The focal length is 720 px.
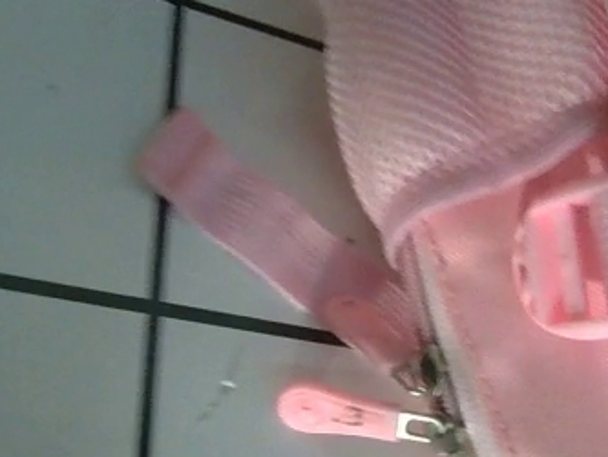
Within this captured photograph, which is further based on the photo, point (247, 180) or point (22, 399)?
point (247, 180)

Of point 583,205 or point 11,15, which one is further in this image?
point 11,15

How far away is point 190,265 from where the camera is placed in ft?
0.618

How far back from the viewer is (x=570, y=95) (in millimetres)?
169

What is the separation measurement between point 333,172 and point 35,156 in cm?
8.9

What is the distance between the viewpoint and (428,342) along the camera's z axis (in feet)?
0.604

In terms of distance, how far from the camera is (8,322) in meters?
0.159

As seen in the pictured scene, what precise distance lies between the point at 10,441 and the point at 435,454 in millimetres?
114

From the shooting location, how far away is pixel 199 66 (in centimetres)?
21.6

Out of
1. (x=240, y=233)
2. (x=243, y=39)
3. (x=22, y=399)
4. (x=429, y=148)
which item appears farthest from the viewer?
(x=243, y=39)

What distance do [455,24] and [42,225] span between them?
0.109m

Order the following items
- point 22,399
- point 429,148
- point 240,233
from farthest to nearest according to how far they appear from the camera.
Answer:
point 240,233 → point 429,148 → point 22,399

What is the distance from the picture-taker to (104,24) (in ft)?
0.678

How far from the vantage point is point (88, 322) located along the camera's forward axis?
16.9 cm

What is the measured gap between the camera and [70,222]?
0.177 metres

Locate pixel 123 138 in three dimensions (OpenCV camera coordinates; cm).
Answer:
(-4.9, -2.4, 19.4)

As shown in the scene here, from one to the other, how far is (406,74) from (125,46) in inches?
3.24

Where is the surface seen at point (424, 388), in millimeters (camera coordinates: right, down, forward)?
(30, 41, 185)

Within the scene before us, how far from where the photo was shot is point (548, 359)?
0.552 ft

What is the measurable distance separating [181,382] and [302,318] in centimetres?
4.0

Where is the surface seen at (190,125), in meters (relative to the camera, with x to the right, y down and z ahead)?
(-0.032, -0.029, 0.205)

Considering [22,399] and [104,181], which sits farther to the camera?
[104,181]

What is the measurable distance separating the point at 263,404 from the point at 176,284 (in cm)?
3.8
